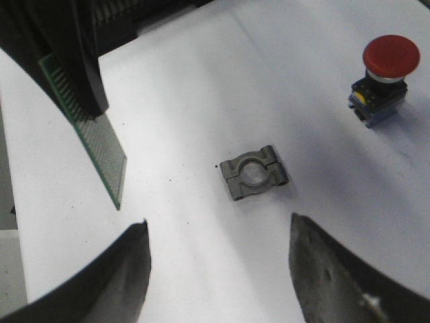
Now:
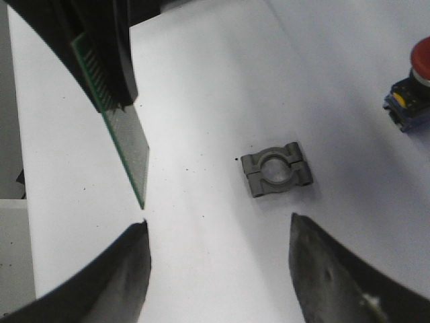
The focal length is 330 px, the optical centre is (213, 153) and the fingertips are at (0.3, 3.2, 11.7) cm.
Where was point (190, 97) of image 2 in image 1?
[169, 112]
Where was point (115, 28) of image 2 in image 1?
[79, 43]
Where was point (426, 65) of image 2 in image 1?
[378, 63]
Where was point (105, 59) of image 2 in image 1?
[74, 75]
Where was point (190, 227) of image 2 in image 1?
[176, 234]
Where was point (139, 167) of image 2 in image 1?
[114, 173]
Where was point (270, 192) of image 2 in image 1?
[249, 194]
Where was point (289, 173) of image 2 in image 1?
[266, 174]
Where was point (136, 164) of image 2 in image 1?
[110, 171]
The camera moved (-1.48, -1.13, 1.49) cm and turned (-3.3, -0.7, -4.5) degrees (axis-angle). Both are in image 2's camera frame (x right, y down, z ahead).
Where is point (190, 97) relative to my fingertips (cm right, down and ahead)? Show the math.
Same point in image 1: (169, 112)
Lens distortion: small
Without the rotation = (169, 112) rotated by (3.3, 0.7, 4.5) degrees = (177, 89)
Disparity in x = 177 - 190 = -13 px
Pixels from centre = 177 - 213 = -36 px
Depth = (focal length * move right - pixels from centre * move ahead) / disparity = (330 * (-1.48) - (-36) * 1.49) / (-13) = (-488.4 - (-53.64)) / (-13) = -434.76 / (-13) = 33.4 cm
Right of the camera = (x - centre x) * depth / focal length = (190 - 213) * 33.4 / 330 = -2.3 cm
Down from the camera = (y - centre y) * depth / focal length = (97 - 153) * 33.4 / 330 = -5.7 cm
From the fingertips = (right, down, depth) - fingertips = (-2.3, -5.7, 33.4) - (0.3, 3.2, 11.7) = (-2.6, -8.9, 21.7) cm
Would closing now pinch that exact spot? no
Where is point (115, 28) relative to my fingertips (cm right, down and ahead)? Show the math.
Same point in image 1: (79, 43)
Lens distortion: small
Without the rotation = (79, 43) rotated by (3.3, 0.7, 4.5) degrees = (91, 12)
Disparity in x = 91 - 115 = -24 px
Pixels from centre = 91 - 213 = -122 px
Depth = (focal length * move right - pixels from centre * move ahead) / disparity = (330 * (-1.48) - (-122) * 1.49) / (-24) = (-488.4 - (-181.78)) / (-24) = -306.62 / (-24) = 12.8 cm
Right of the camera = (x - centre x) * depth / focal length = (115 - 213) * 12.8 / 330 = -3.8 cm
Down from the camera = (y - centre y) * depth / focal length = (28 - 153) * 12.8 / 330 = -4.8 cm
From the fingertips = (right, down, depth) - fingertips = (-3.8, -4.8, 12.8) - (0.3, 3.2, 11.7) = (-4.1, -8.0, 1.1) cm
Would closing now pinch that exact spot? no
